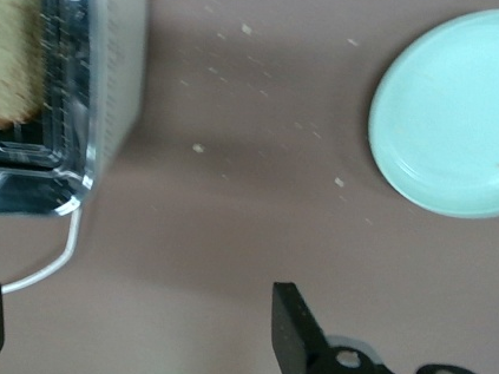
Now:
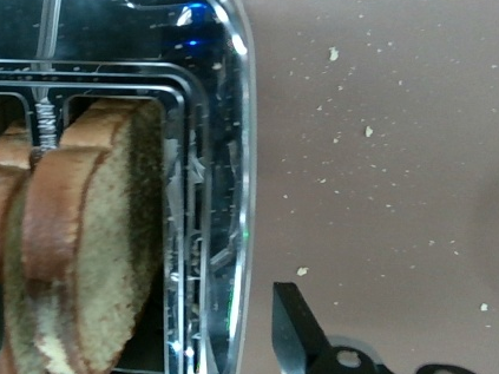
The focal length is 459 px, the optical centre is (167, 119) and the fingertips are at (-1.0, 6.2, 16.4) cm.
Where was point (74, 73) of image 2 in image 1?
out of view
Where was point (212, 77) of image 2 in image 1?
out of view
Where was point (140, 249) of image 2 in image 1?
[32, 62]
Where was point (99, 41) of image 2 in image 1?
out of view
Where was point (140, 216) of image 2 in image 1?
[32, 37]
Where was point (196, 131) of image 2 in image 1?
out of view
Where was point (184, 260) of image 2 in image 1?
[55, 49]
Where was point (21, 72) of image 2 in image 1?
out of view
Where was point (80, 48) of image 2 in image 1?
out of view
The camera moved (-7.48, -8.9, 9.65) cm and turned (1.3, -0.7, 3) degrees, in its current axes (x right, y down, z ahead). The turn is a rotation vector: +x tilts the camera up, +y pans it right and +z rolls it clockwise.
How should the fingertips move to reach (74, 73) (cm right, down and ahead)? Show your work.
Match in image 1: out of view, so can't triangulate
Depth ≈ 16.1 cm
Right of the camera = (x - centre x) · depth / focal length = (74 - 167) · 16.1 / 459 = -3.3 cm
Down from the camera = (y - centre y) · depth / focal length = (73 - 119) · 16.1 / 459 = -1.6 cm
Offset = (right, down, depth) - fingertips = (-3.3, -1.6, 16.1) - (-1.0, 6.2, 16.4) = (-2.3, -7.8, -0.3) cm
Between the fingers? no
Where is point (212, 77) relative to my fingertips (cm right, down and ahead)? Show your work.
Match in image 1: out of view, so can't triangulate
Depth ≈ 15.8 cm
Right of the camera = (x - centre x) · depth / focal length = (212 - 167) · 15.8 / 459 = 1.5 cm
Down from the camera = (y - centre y) · depth / focal length = (77 - 119) · 15.8 / 459 = -1.4 cm
Offset = (right, down, depth) - fingertips = (1.5, -1.4, 15.8) - (-1.0, 6.2, 16.4) = (2.5, -7.6, -0.6) cm
Between the fingers? no
